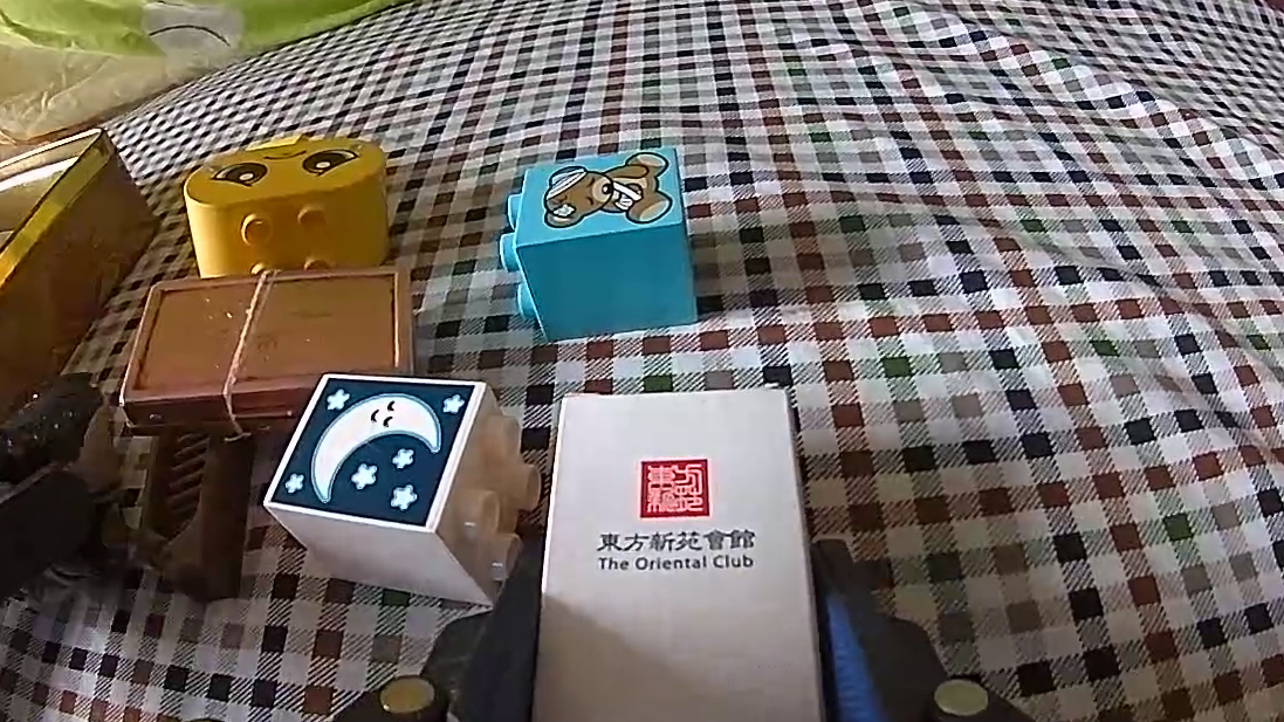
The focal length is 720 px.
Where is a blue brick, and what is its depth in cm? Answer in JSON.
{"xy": [595, 251], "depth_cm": 15.3}
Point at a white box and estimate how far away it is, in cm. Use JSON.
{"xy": [679, 715], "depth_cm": 9.0}
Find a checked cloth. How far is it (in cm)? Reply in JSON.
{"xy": [1173, 398], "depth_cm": 13.8}
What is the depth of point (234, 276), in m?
0.16
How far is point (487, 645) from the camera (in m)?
0.09
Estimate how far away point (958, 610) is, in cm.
11.8
